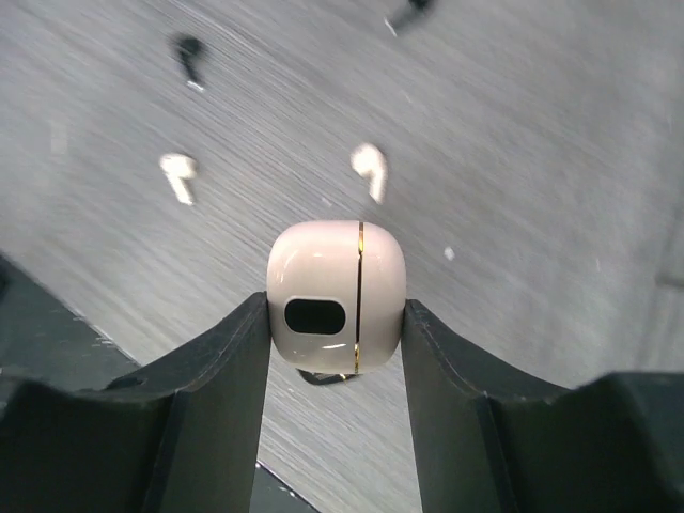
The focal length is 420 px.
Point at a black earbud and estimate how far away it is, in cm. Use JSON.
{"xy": [188, 47], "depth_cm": 25.8}
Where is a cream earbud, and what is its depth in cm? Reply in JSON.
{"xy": [369, 162], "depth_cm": 24.3}
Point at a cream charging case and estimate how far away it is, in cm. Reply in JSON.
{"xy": [336, 280], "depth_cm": 12.4}
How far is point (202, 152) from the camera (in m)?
0.271
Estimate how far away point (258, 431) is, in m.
0.118
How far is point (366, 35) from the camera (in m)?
0.245
